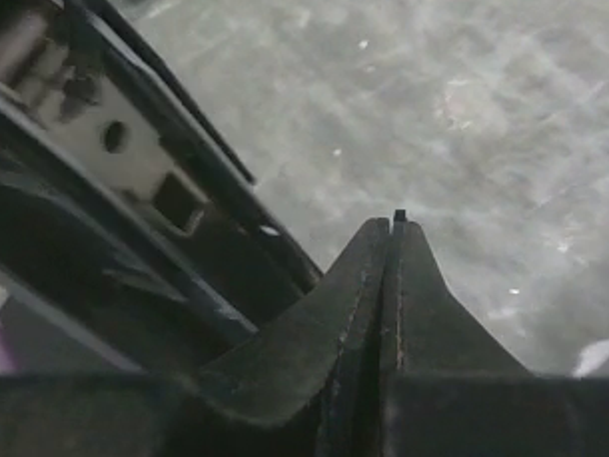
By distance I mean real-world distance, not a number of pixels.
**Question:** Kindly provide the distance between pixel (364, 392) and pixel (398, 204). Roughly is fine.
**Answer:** approx 0.22 m

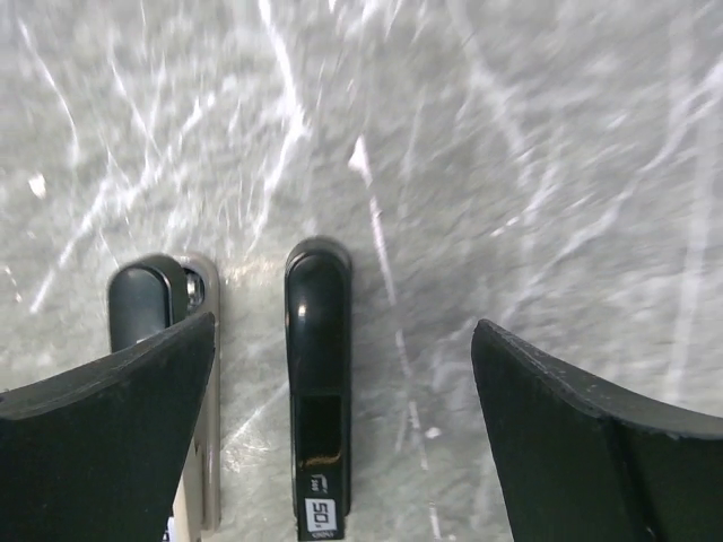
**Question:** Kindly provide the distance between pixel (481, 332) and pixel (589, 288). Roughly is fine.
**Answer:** approx 0.16 m

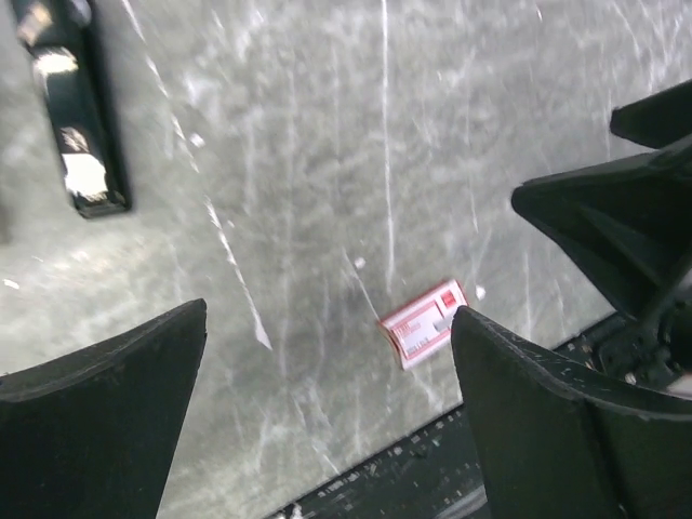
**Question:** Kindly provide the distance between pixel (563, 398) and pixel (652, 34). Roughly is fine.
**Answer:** approx 0.52 m

